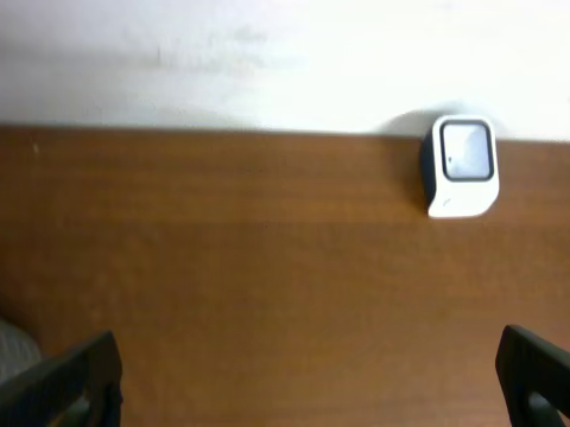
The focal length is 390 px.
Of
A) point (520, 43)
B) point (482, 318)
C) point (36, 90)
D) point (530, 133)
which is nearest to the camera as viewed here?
point (520, 43)

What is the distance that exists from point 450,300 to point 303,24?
38.3cm

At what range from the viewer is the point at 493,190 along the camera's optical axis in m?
0.494

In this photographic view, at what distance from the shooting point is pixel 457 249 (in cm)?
52.0

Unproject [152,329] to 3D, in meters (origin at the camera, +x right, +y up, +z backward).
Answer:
(-0.155, -0.137, -0.465)

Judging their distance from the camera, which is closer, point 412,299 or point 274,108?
point 412,299

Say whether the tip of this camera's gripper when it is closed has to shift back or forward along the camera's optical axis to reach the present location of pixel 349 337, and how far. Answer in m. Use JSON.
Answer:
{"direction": "forward", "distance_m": 0.371}

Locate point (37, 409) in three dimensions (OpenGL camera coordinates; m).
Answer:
(-0.043, -0.034, -0.070)

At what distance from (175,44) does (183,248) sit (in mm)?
248

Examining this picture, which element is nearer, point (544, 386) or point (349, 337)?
point (544, 386)

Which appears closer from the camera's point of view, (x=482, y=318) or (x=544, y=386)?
(x=544, y=386)

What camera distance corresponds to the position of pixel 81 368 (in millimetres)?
82

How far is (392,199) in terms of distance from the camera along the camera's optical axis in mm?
550

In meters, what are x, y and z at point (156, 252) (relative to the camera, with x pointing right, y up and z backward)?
(-0.164, -0.050, -0.506)

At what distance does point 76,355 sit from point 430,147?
0.512 m

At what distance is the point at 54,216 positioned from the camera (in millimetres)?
523

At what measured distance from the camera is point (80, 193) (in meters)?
0.538

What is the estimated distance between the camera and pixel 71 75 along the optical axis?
0.505 meters

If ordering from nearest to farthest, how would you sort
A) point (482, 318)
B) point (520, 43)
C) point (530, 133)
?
1. point (520, 43)
2. point (482, 318)
3. point (530, 133)

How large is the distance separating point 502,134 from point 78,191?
24.86 inches

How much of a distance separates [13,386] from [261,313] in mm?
418

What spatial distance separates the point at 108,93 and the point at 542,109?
609 millimetres

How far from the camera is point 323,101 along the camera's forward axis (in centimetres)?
53.3

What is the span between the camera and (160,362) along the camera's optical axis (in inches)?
17.70

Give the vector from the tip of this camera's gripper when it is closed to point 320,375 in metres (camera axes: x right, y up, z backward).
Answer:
(0.036, -0.156, -0.352)

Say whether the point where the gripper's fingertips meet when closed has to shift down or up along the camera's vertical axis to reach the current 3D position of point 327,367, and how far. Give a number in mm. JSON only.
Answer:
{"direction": "down", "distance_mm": 148}

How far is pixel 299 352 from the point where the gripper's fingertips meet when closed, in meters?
0.386
